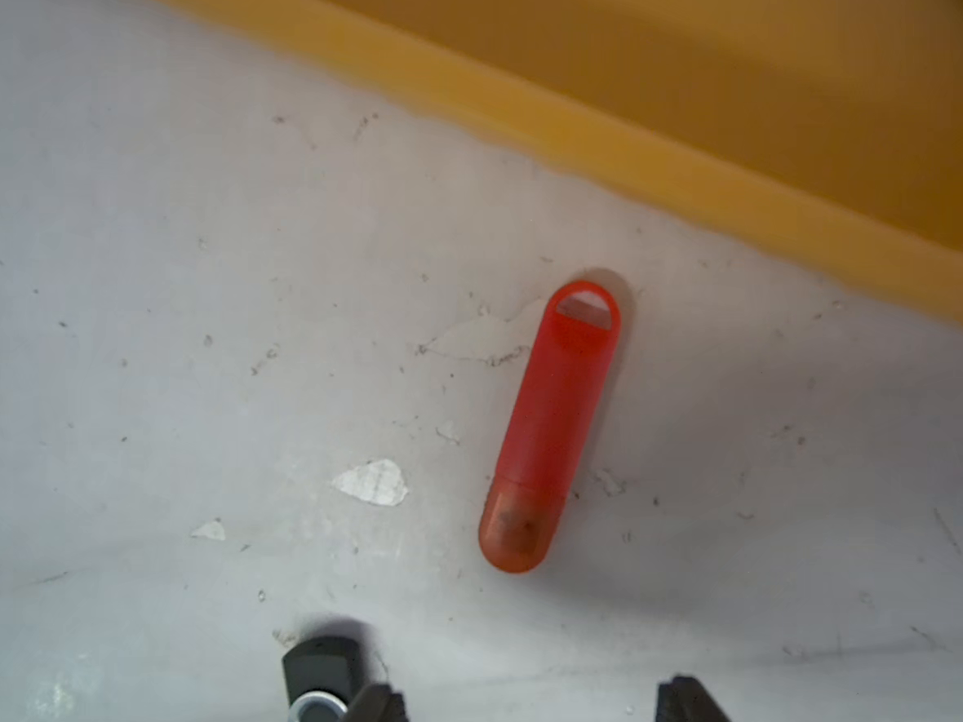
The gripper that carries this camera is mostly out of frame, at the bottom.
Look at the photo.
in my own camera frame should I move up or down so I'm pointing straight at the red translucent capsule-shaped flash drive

Camera frame says up.

